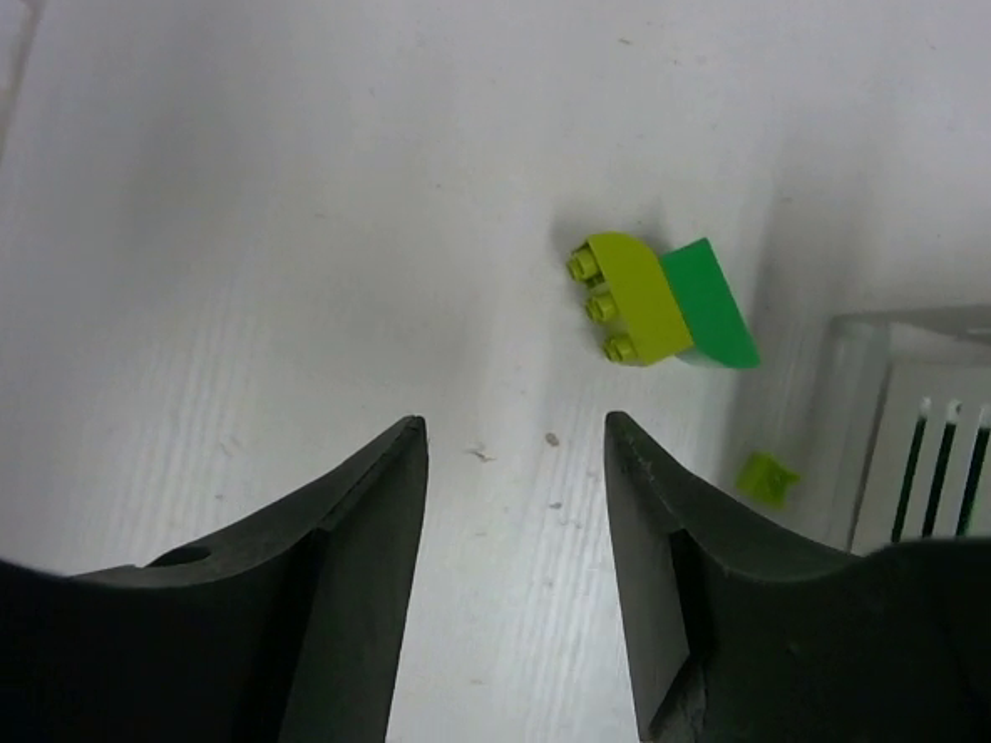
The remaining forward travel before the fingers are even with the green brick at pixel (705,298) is 7.4 cm.
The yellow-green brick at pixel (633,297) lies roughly 8.7 cm from the fingertips.
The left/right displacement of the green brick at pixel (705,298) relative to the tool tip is 6.1 cm to the right.
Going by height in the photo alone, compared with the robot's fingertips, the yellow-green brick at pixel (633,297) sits higher.
